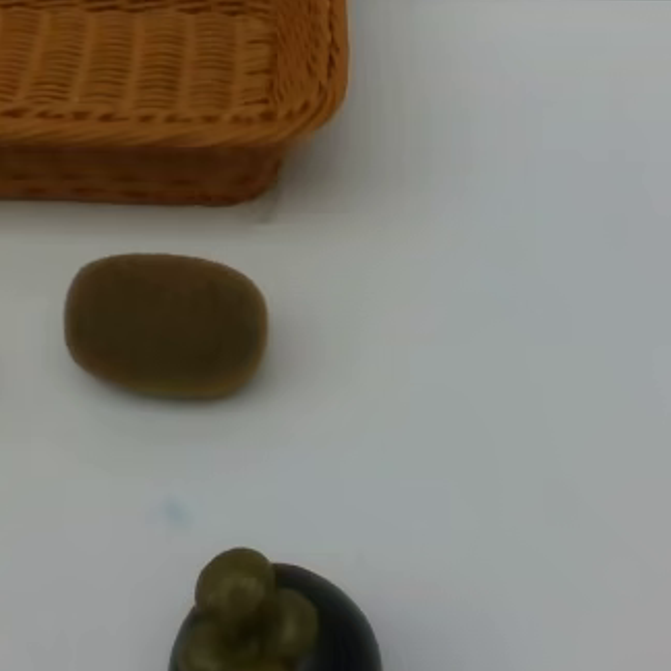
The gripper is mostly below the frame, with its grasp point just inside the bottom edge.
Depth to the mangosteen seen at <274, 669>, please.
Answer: roughly 14 in
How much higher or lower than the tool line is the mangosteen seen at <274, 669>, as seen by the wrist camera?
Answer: down by 6 in
